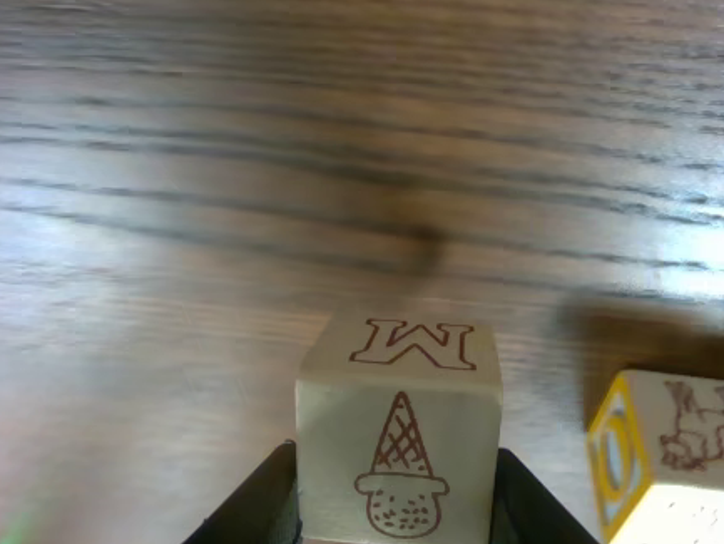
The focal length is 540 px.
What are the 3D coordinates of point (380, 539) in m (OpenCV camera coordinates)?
(0.003, 0.041, 0.082)

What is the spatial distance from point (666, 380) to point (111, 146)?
4.97 inches

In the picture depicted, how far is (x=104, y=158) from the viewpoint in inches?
4.24

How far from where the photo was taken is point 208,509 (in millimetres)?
198

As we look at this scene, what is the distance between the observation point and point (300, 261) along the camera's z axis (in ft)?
0.384

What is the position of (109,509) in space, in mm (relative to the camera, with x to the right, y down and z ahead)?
(-96, 91, 210)

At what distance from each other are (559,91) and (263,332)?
0.085m

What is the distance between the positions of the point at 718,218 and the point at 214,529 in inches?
3.81

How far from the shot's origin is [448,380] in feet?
0.247

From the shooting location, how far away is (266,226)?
0.369ft

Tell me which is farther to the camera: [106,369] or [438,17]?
[106,369]

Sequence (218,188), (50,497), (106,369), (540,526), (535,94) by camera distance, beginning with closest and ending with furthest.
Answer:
(540,526) → (535,94) → (218,188) → (106,369) → (50,497)

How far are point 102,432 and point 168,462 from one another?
22 millimetres

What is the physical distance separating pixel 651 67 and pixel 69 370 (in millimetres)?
158

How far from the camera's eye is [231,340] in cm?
13.7

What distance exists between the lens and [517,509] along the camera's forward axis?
2.77 inches

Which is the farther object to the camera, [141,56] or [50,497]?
[50,497]

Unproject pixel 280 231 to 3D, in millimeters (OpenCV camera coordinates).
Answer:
(-17, -8, 113)

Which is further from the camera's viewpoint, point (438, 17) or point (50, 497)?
point (50, 497)

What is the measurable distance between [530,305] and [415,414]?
0.166 ft

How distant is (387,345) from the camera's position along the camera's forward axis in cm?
8.5

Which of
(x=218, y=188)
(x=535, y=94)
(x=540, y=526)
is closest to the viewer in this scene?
(x=540, y=526)

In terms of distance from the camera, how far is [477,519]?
79 mm
